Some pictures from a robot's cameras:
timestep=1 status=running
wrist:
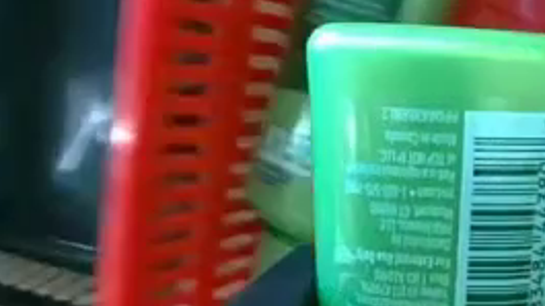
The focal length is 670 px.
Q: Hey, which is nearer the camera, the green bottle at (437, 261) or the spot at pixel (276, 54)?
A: The green bottle at (437, 261).
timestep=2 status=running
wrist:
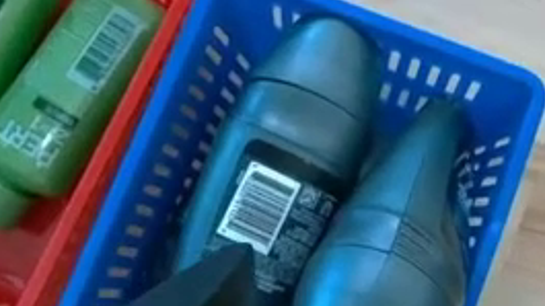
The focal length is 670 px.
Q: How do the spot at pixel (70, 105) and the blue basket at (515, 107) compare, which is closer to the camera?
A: The blue basket at (515, 107).
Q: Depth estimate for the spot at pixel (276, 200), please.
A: Approx. 189 millimetres.
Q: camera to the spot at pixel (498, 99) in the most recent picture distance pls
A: Approx. 204 millimetres.
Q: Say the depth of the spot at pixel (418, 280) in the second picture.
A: Approx. 161 millimetres.
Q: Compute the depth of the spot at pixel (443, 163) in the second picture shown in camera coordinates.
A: Approx. 192 millimetres.
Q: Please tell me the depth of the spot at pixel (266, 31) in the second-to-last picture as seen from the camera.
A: Approx. 172 millimetres.
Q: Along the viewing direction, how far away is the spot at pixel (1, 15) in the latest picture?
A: Approx. 253 millimetres.
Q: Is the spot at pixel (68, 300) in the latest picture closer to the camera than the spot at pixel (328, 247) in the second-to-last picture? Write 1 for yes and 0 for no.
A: 0
